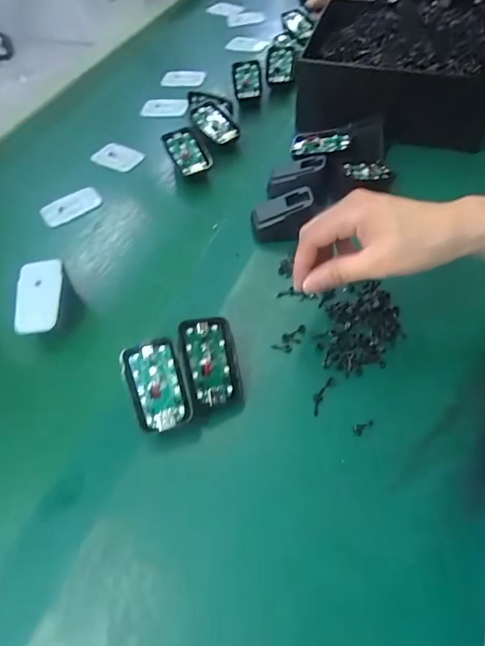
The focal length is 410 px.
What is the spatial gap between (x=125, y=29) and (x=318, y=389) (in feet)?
2.821

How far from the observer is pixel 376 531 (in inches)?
11.42

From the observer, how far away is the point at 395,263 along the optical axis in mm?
286

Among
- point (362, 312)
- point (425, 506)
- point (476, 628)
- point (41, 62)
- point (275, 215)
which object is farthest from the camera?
point (41, 62)

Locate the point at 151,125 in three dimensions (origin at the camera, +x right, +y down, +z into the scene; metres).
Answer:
(-0.136, -0.295, 0.619)

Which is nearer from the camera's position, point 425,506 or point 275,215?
point 425,506

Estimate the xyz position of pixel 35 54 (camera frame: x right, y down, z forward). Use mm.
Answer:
(-408, -530, 817)

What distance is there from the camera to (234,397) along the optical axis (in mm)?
331

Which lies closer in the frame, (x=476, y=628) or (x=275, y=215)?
(x=476, y=628)

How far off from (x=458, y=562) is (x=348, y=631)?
3.24 inches

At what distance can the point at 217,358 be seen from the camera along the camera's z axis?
0.334m

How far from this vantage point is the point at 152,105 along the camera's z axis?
62.8 centimetres

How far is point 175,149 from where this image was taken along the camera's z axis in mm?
511

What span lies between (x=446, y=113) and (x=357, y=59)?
126 mm

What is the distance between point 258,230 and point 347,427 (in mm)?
214

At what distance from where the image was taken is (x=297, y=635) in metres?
0.255

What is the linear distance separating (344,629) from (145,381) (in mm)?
210

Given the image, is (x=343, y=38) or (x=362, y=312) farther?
(x=343, y=38)

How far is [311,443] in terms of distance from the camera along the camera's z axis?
334mm

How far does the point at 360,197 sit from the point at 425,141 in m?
0.318

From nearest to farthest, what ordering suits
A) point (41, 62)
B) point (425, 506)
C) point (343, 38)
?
point (425, 506) → point (343, 38) → point (41, 62)

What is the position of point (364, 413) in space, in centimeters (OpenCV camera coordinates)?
(9.8, 7.3, 33.4)

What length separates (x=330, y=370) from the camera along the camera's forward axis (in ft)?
1.134
